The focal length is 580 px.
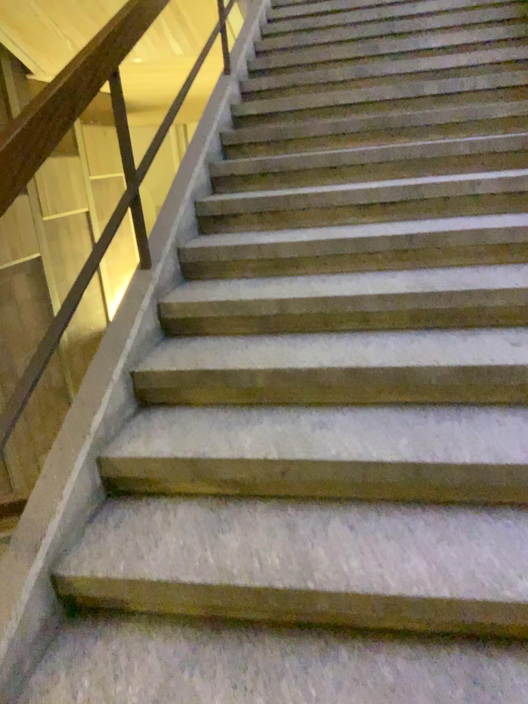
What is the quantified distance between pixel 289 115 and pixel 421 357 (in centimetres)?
215

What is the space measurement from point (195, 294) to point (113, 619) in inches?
46.2

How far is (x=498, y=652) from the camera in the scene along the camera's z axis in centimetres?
133

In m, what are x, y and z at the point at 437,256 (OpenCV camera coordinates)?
(0.68, -0.35, 2.27)

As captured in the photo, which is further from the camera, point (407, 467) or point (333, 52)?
point (333, 52)

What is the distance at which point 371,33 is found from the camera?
394 centimetres

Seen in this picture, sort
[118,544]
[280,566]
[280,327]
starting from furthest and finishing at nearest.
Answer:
[280,327] → [118,544] → [280,566]

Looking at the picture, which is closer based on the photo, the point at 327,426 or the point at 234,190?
the point at 327,426

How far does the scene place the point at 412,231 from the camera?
2416 millimetres

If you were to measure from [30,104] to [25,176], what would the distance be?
24cm

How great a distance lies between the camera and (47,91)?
166cm

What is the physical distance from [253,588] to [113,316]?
110 centimetres

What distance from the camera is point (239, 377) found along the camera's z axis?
1.95m

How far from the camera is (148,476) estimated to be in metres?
1.78

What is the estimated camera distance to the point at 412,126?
10.3 feet

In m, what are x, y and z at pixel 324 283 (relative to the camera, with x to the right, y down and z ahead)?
(0.23, -0.23, 2.18)

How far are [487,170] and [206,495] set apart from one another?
2.02m

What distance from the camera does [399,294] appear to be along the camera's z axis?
2105mm

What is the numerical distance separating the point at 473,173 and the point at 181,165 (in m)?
1.39

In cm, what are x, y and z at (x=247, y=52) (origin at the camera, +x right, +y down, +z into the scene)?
(-10, -198, 394)

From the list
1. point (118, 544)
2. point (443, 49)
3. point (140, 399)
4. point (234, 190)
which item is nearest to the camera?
point (118, 544)

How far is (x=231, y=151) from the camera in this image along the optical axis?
10.5ft
